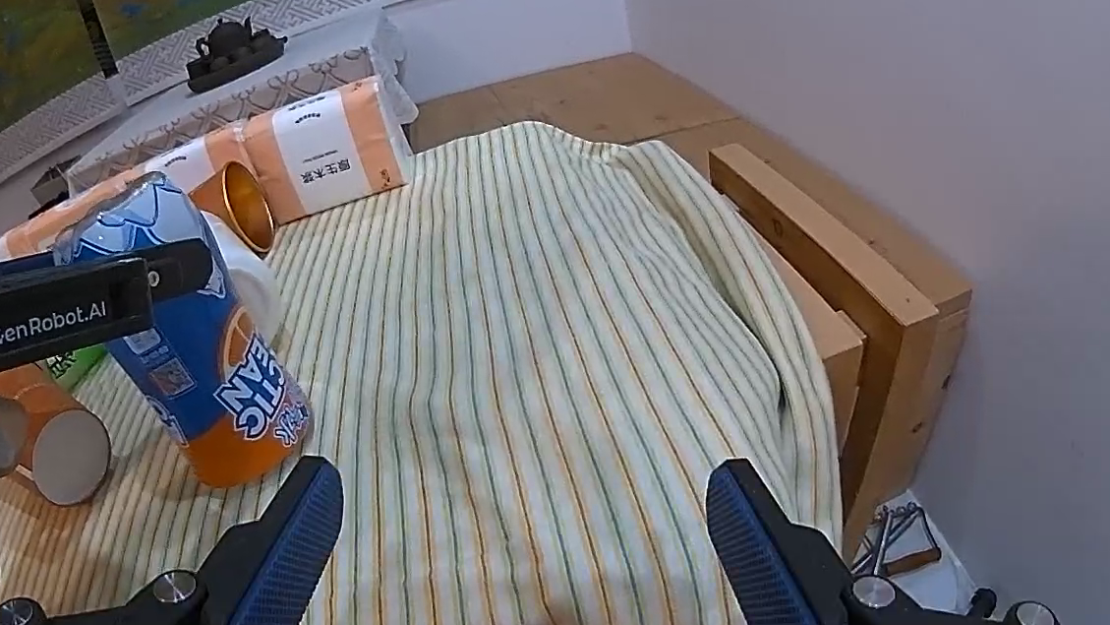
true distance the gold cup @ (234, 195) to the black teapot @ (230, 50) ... 1001 mm.
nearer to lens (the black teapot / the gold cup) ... The gold cup.
